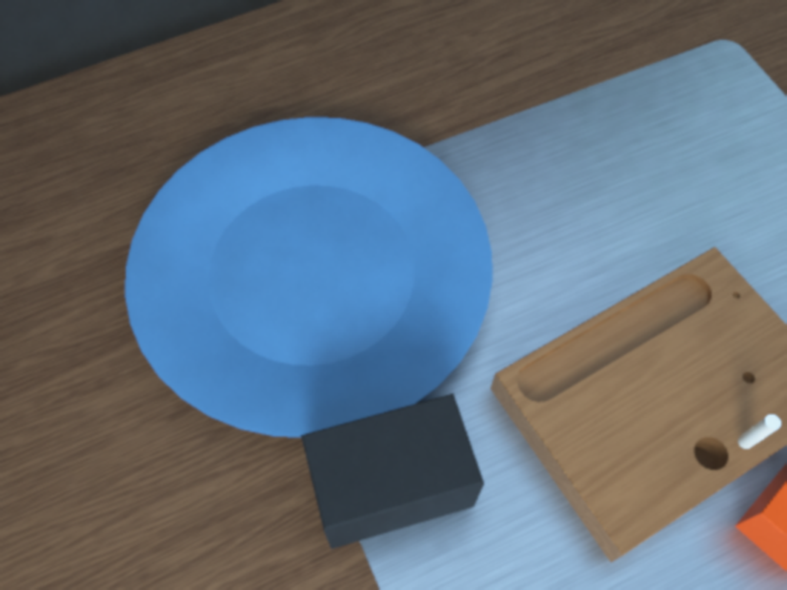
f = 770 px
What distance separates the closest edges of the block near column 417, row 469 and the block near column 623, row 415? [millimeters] 39
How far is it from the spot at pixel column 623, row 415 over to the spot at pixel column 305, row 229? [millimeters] 259
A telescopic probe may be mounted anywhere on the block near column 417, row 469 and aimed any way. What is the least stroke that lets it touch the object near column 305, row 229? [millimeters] 8
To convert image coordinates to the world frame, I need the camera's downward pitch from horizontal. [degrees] 63
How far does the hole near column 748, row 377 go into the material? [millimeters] 6
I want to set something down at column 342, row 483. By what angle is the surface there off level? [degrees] 0
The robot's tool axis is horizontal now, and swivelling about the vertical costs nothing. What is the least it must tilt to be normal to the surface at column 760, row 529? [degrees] 0
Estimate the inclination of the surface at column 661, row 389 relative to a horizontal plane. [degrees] 0
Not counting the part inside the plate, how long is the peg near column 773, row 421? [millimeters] 39
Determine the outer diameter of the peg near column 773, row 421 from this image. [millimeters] 9
